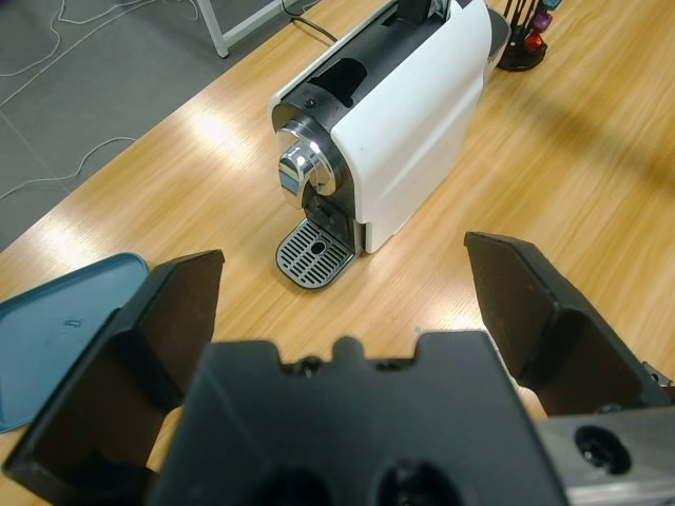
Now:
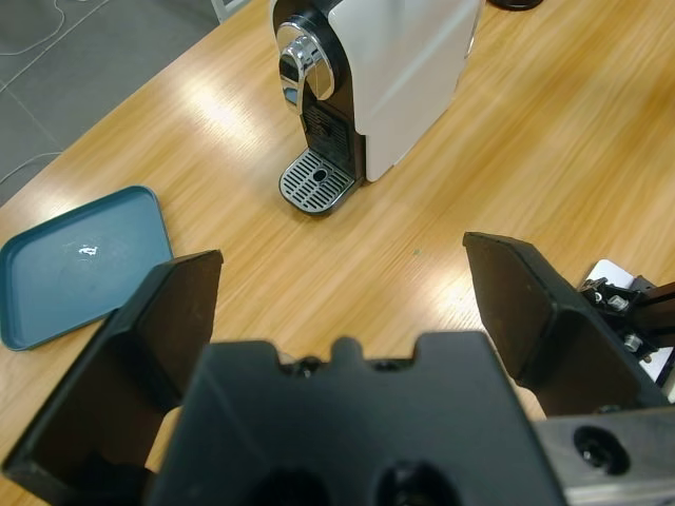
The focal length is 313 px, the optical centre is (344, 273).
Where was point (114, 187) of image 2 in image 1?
[103, 251]
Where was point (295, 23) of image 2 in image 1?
[294, 131]
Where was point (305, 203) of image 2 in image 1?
[302, 278]
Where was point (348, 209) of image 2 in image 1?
[346, 281]
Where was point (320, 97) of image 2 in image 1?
[320, 192]
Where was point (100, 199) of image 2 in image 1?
[88, 266]
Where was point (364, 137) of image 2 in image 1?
[365, 224]
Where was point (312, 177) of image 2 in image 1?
[310, 250]
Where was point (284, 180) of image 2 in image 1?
[281, 252]
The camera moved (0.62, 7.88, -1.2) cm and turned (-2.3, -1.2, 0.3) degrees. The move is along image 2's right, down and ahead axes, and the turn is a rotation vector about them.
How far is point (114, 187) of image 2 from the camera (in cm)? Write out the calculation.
In image 1: (103, 251)
Lens distortion: small
With the camera's turn undone = (103, 251) rotated by (2.3, 1.2, -0.3) degrees = (112, 240)
Parallax in y = 240 - 187 = 53 px
Pixels from centre = 240 - 273 = -33 px
Depth = (focal length * move down - pixels from centre * move ahead) / parallax = (313 * 7.88 - (-33) * (-1.2)) / 53 = (2466.44 - 39.6) / 53 = 2426.84 / 53 = 45.8 cm
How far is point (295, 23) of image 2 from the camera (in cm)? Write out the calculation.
In image 1: (294, 131)
Lens distortion: small
With the camera's turn undone = (294, 131) rotated by (2.3, 1.2, -0.3) degrees = (299, 116)
Parallax in y = 116 - 23 = 93 px
Pixels from centre = 116 - 273 = -157 px
Depth = (focal length * move down - pixels from centre * move ahead) / parallax = (313 * 7.88 - (-157) * (-1.2)) / 93 = (2466.44 - 188.4) / 93 = 2278.04 / 93 = 24.5 cm
